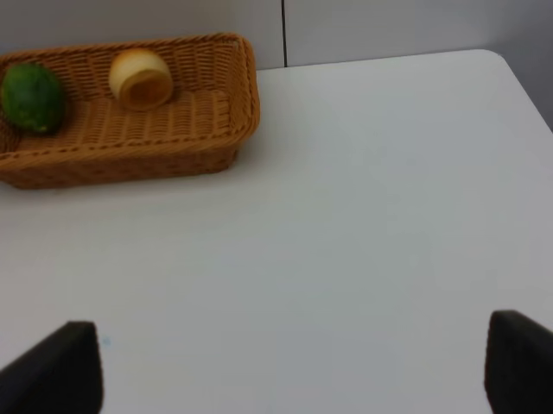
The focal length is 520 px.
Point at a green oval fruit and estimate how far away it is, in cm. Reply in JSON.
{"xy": [33, 97], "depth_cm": 57.7}
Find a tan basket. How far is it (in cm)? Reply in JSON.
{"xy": [183, 124], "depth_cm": 61.7}
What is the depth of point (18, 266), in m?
0.477
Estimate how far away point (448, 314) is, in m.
0.414
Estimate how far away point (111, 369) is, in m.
0.403
